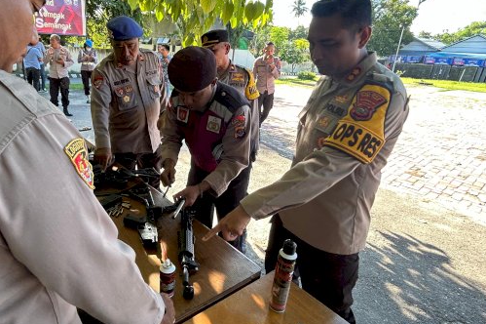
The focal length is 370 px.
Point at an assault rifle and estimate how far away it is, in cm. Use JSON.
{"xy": [187, 253], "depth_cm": 125.4}
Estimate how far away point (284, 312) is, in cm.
107.6
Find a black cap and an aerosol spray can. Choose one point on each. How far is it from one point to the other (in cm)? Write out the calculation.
Black cap: pixel (192, 69), depth ≈ 152.7 cm
Aerosol spray can: pixel (283, 276), depth ≈ 104.6 cm
Difference across the image ≈ 72.8 cm
Depth difference = 152.7 - 104.6 = 48.1 cm
Straight-line distance = √(difference across the image² + depth difference²) = √(72.8² + 48.1²) = 87.3 cm
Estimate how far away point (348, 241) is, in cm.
135.3
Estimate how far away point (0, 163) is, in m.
0.60
